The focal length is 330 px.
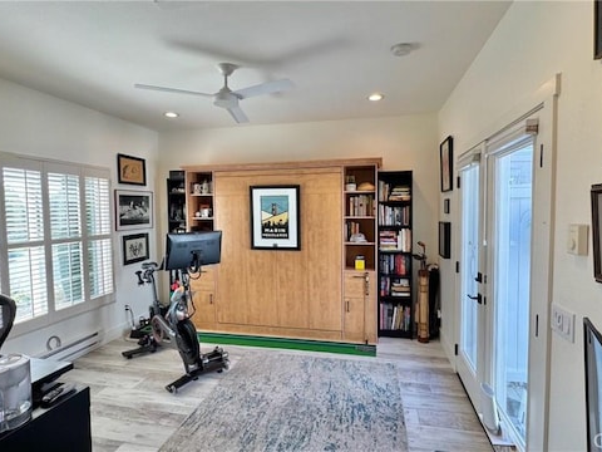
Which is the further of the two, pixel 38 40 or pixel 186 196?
pixel 186 196

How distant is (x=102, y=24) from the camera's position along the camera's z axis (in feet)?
6.87

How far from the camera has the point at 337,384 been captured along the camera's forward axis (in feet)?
9.98

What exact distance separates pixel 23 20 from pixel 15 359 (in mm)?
1989

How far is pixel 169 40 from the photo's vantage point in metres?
2.30

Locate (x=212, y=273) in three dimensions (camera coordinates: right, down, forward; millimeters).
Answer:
(-1161, 625, 4410)

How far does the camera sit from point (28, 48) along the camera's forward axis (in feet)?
7.92

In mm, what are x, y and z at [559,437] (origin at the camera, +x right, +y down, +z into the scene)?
(1136, 925, 1411)

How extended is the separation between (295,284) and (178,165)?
2.57 m

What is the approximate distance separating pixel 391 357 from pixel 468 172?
2.10 meters

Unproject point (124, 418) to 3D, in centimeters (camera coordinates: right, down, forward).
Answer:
(-137, 151, 262)

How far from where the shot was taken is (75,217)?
371 centimetres

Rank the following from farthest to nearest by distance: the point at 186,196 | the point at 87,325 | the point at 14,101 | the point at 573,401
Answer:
1. the point at 186,196
2. the point at 87,325
3. the point at 14,101
4. the point at 573,401

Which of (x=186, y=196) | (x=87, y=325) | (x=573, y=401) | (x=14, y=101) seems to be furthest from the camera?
(x=186, y=196)

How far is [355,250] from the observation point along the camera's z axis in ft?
14.5

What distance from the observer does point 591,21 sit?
3.80 ft

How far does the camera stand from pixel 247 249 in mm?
4307

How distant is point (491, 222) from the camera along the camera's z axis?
224 cm

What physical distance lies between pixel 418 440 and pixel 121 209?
13.5ft

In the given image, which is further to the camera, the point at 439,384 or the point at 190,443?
the point at 439,384

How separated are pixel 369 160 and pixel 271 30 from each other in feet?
6.81

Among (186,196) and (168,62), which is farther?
(186,196)

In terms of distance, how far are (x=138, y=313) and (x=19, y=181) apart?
228 centimetres
